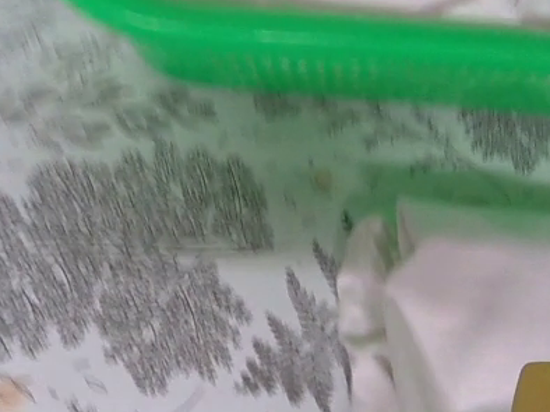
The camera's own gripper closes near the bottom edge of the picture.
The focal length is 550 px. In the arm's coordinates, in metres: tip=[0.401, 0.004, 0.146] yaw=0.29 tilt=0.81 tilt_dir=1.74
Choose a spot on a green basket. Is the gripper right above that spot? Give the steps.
Green basket: at (346, 39)
Spot straight below the gripper: (204, 393)
Gap right in the picture: about 0.037 m
Gap up in the picture: about 0.099 m
Picture right, in the arm's axes = (cos(yaw), sin(yaw)) = (cos(0.29), sin(0.29)) = (0.958, 0.286)
Picture up, in the arm's axes = (-sin(yaw), cos(yaw)) = (-0.286, 0.958)
Move = gap right * picture right + gap up * picture up = 0.037 * (0.958, 0.286) + 0.099 * (-0.286, 0.958) = (0.007, 0.105) m
Target = tip + move = (0.401, 0.004) + (0.007, 0.105) = (0.408, 0.109) m
Length of the move = sqrt(0.007^2 + 0.105^2) = 0.105 m
Lined up (within 0.02 m)? 0.105 >= 0.02, so no
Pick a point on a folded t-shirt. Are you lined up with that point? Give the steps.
Folded t-shirt: at (514, 326)
Spot straight below the gripper: (204, 393)
Gap right in the picture: about 0.114 m
Gap up in the picture: about 0.020 m
Picture right, in the arm's axes = (cos(yaw), sin(yaw)) = (cos(0.29), sin(0.29)) = (0.958, 0.286)
Picture up, in the arm's axes = (-sin(yaw), cos(yaw)) = (-0.286, 0.958)
Move = gap right * picture right + gap up * picture up = 0.114 * (0.958, 0.286) + 0.020 * (-0.286, 0.958) = (0.103, 0.052) m
Target = tip + move = (0.401, 0.004) + (0.103, 0.052) = (0.504, 0.056) m
Length of the move = sqrt(0.103^2 + 0.052^2) = 0.115 m
Lined up (within 0.02 m)? 0.115 >= 0.02, so no
